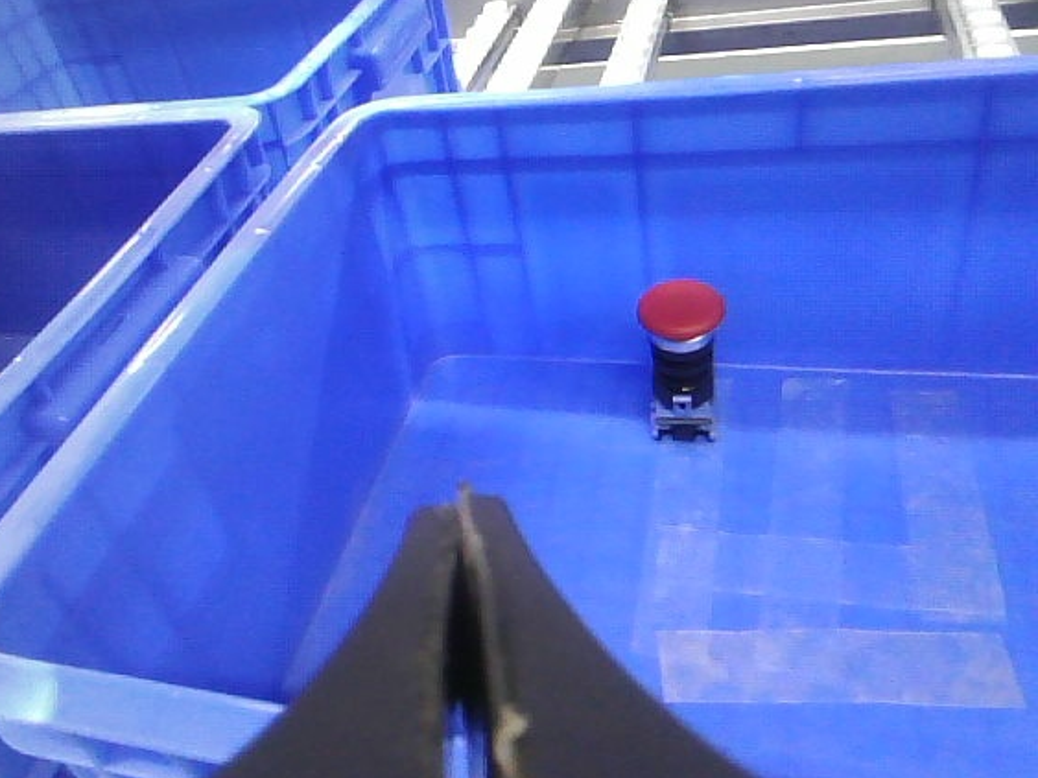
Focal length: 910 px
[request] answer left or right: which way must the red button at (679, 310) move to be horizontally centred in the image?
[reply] left
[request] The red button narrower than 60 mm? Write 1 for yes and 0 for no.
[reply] 1
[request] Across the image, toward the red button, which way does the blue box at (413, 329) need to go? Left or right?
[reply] right
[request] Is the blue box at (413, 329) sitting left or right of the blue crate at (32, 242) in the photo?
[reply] right
